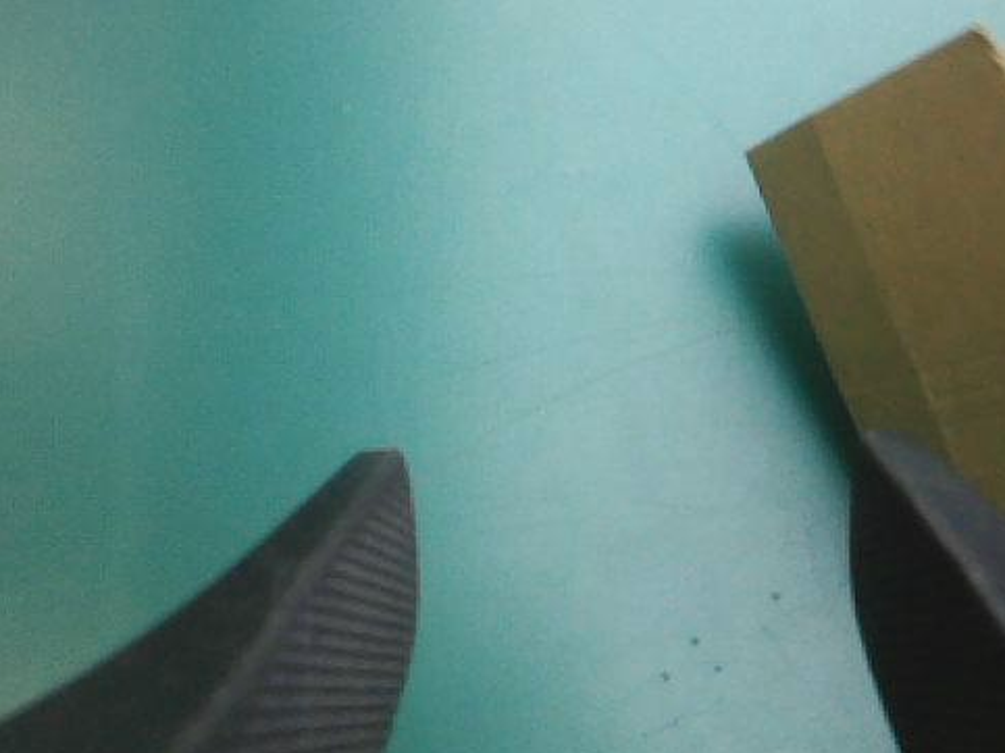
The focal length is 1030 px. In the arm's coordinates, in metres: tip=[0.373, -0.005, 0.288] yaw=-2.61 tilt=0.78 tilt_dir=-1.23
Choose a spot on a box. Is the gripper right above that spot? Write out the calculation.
Box: at (943, 254)
Going straight down, the gripper lands at: (508, 621)
Error right in the image ≈ 0.111 m
Error up in the image ≈ 0.089 m
Image right, in the arm's axes = (cos(yaw), sin(yaw)) = (cos(-2.61), sin(-2.61)) = (-0.862, -0.507)
Image up, in the arm's axes = (-sin(yaw), cos(yaw)) = (0.507, -0.862)
Move = error right · image right + error up · image up = 0.111 · (-0.862, -0.507) + 0.089 · (0.507, -0.862) = (-0.051, -0.133) m
New position = tip + move = (0.373, -0.005) + (-0.051, -0.133) = (0.322, -0.138) m
Length of the move = √((-0.051)² + (-0.133)²) = 0.142 m
Lined up (within 0.02 m)? 0.142 ≥ 0.02, so no
